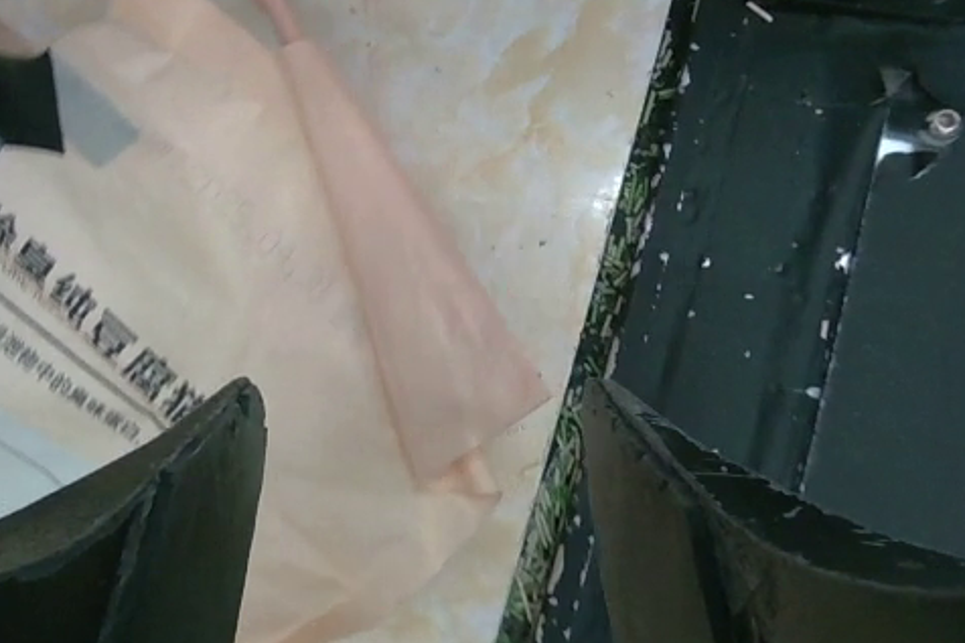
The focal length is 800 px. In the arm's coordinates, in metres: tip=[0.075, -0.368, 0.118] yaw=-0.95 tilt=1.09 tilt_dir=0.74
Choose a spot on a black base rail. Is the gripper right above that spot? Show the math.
Black base rail: pixel (897, 258)
Where the gripper would land: (470, 416)
Gap right in the image ≈ 0.116 m
Gap up in the image ≈ 0.046 m
Image right, in the arm's axes = (cos(yaw), sin(yaw)) = (cos(-0.95), sin(-0.95)) = (0.582, -0.813)
Image up, in the arm's axes = (-sin(yaw), cos(yaw)) = (0.813, 0.582)
Move = gap right × image right + gap up × image up = 0.116 × (0.582, -0.813) + 0.046 × (0.813, 0.582) = (0.105, -0.068) m
Target = tip + move = (0.075, -0.368) + (0.105, -0.068) = (0.180, -0.436) m
Length of the move = √(0.105² + (-0.068)²) = 0.125 m
Lined up (within 0.02 m)? 0.125 ≥ 0.02, so no
